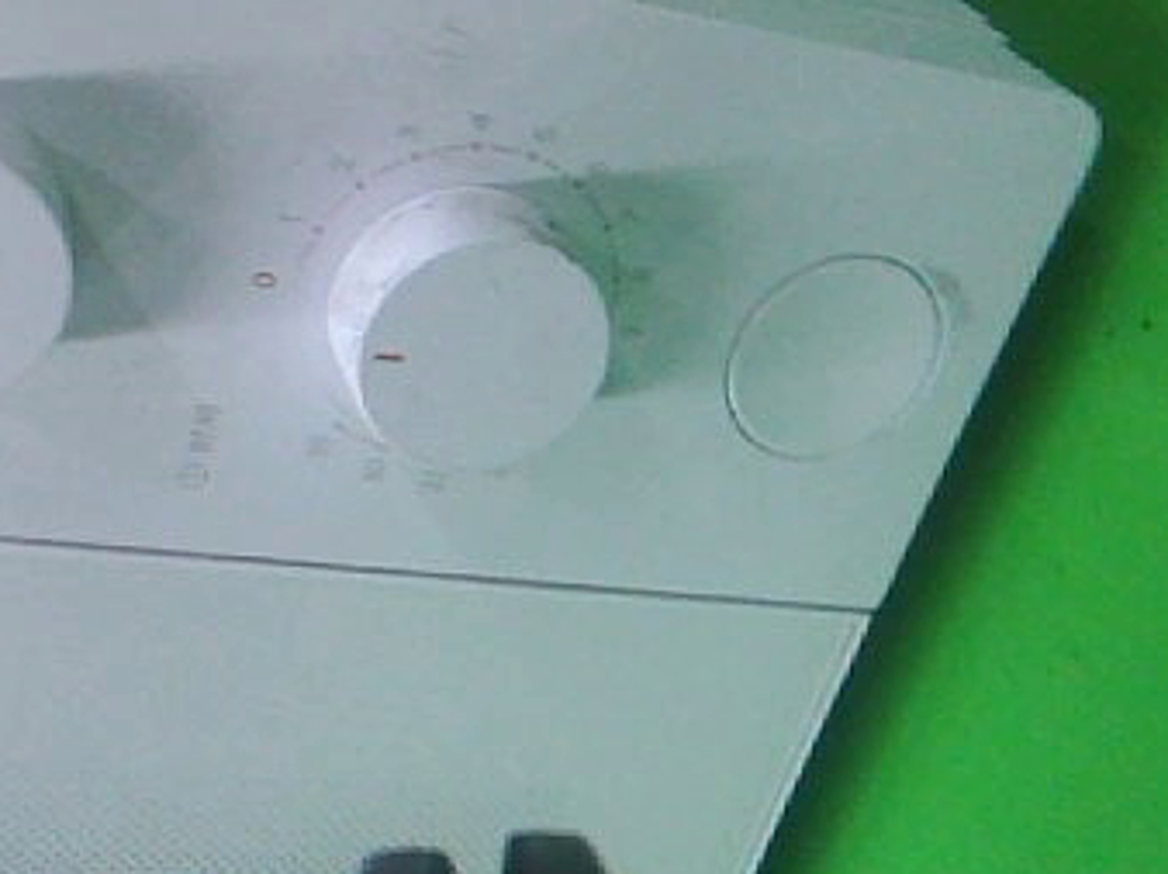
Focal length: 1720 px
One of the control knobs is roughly 3 centimetres across.
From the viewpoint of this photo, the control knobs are 23 centimetres away.
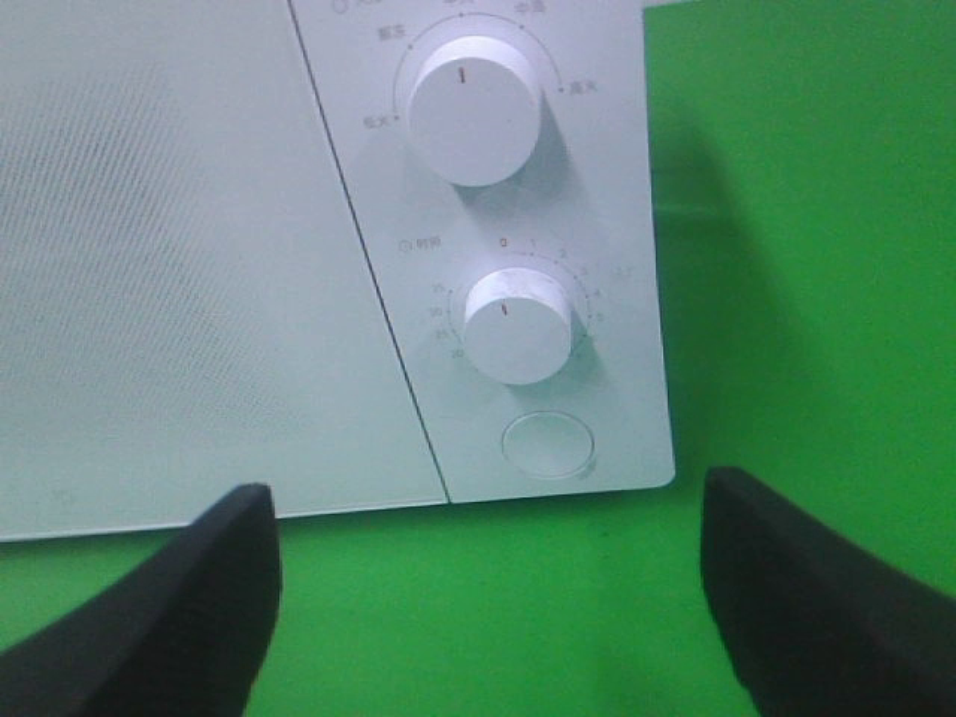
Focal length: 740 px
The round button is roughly 3 centimetres across.
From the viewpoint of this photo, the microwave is 25 centimetres away.
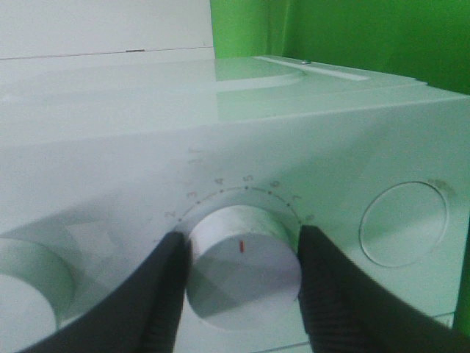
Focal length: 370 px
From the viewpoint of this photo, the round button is 13 centimetres away.
